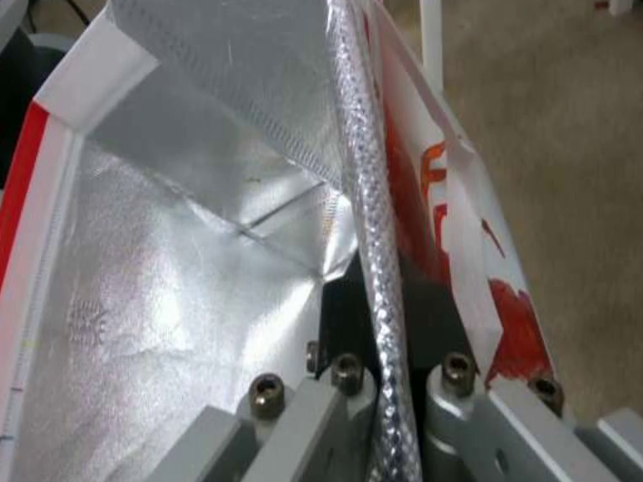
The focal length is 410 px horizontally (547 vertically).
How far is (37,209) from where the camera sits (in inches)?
9.33

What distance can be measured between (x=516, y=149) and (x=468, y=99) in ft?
0.646

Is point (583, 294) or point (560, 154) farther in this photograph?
point (560, 154)

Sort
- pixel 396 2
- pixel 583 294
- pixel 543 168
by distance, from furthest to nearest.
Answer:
pixel 396 2 > pixel 543 168 > pixel 583 294

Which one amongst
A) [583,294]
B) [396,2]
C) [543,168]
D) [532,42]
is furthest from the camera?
[396,2]

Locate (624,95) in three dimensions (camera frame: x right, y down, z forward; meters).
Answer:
(0.705, -0.255, 0.912)

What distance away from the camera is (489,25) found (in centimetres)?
120.2

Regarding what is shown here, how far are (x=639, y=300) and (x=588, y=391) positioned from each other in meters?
0.169

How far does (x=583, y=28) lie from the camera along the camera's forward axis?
1.062m

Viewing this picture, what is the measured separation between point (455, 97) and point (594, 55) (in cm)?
35.1

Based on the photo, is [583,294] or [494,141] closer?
[583,294]

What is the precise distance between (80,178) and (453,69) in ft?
3.608

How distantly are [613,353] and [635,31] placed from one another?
710 millimetres

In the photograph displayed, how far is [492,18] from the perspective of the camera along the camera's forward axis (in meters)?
1.213

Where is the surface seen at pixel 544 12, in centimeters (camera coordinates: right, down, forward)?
(63.9, -49.2, 114.5)

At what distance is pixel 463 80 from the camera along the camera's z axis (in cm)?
112.1

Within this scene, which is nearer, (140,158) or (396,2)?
(140,158)

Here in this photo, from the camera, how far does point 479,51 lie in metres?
1.156

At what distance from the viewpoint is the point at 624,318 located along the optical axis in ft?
2.220

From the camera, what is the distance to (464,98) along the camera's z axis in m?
1.082

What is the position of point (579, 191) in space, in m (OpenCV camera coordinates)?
(0.542, -0.078, 0.829)

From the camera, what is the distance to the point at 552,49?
106.4cm

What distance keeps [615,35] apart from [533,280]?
62.7cm
